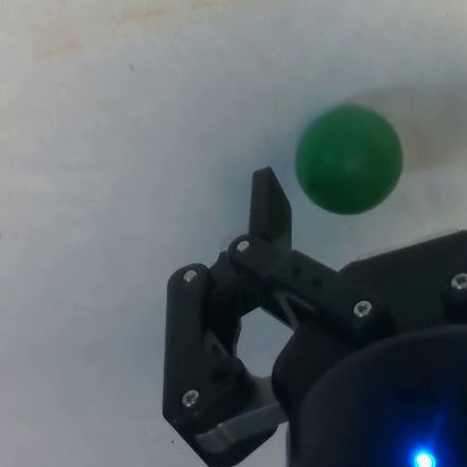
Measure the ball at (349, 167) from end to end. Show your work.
Physical span ≈ 4.4 cm
Endpoints: (349, 105), (349, 214)
Span in the image = 214 − 105 = 109 px
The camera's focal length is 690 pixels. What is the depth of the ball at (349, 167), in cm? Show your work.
Distance = focal length × physical span ÷ span in the image = 690 × 4.4 ÷ 109 = 27.9 cm
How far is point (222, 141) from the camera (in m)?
0.305
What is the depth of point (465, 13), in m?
0.262
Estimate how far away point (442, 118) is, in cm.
29.1
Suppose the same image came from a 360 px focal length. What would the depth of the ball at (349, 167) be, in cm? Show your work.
Distance = focal length × physical span ÷ span in the image = 360 × 4.4 ÷ 109 = 14.5 cm
